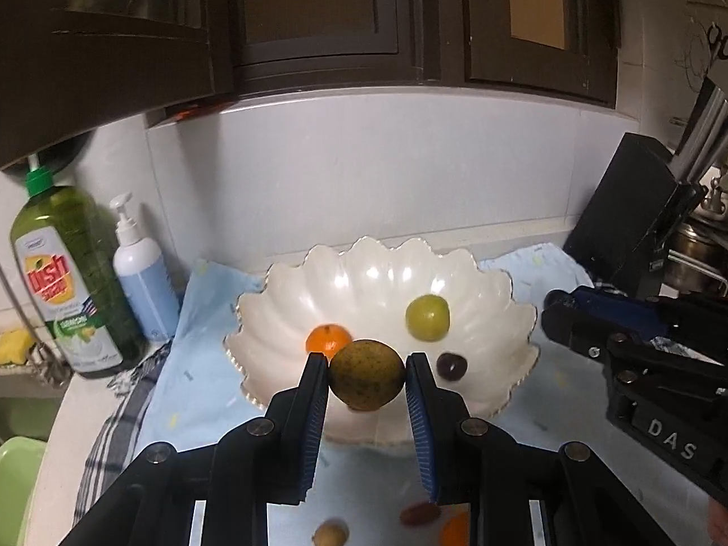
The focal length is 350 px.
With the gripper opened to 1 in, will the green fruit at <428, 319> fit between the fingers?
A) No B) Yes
A)
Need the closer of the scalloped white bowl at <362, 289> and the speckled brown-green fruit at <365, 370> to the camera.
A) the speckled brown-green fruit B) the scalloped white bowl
A)
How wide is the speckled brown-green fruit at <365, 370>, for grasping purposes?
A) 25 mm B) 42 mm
A)
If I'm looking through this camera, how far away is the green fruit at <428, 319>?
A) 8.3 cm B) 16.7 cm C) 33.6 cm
C)
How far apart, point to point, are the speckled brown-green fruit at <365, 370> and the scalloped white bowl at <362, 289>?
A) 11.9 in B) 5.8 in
A)
